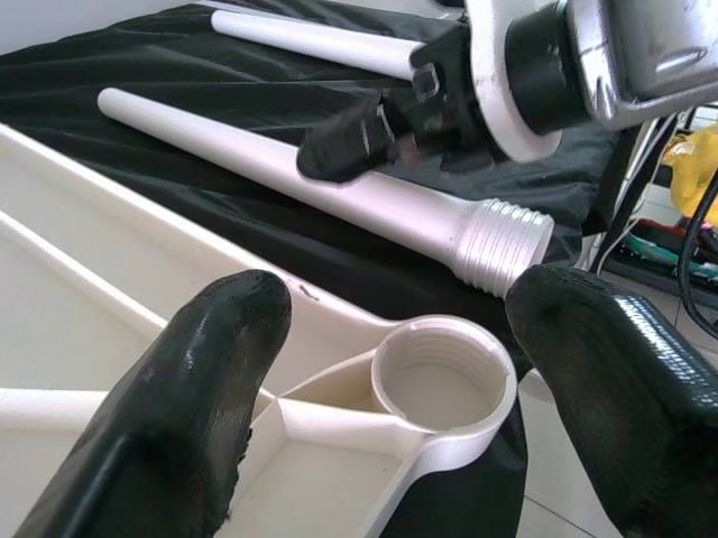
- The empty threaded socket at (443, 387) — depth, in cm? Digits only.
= 18.3
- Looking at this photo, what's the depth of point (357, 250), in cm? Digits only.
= 26.5
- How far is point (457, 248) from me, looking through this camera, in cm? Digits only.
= 22.5
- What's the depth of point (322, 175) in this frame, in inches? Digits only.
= 8.8
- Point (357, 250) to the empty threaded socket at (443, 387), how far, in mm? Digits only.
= 106
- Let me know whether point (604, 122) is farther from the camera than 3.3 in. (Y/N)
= Y
